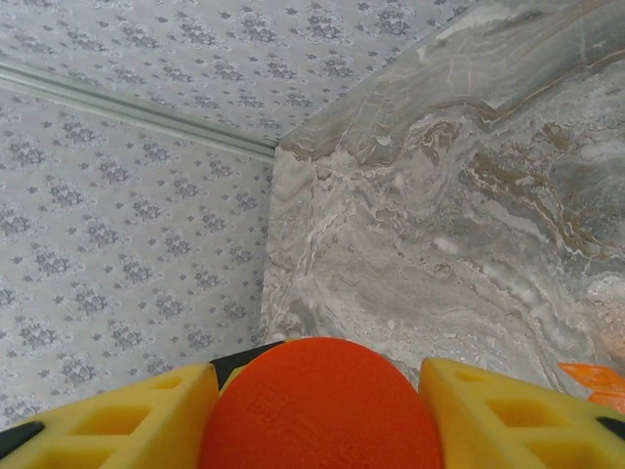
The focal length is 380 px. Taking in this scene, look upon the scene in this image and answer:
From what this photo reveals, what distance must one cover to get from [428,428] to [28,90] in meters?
0.795

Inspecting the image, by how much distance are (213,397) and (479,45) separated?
1.418 feet

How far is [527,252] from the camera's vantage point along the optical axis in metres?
0.319

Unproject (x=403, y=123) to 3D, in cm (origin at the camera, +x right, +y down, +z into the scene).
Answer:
(11.3, -13.9, 47.6)

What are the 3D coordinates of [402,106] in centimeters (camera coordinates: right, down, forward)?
(11.3, -16.2, 48.3)

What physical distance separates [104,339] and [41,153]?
0.331 meters

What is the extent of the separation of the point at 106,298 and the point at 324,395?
0.686m

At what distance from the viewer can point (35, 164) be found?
62.9cm

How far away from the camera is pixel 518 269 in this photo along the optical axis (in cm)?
32.4

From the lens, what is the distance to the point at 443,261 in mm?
391

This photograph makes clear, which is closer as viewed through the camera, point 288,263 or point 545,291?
point 545,291

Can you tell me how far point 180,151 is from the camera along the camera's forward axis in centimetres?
75.8

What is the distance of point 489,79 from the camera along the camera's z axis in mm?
378

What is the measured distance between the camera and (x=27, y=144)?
626 mm

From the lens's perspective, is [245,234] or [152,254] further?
[245,234]

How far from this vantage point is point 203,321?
74.4 centimetres

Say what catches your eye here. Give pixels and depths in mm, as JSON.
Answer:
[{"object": "cap", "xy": [317, 405], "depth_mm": 81}]

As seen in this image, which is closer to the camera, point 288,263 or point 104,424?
point 104,424
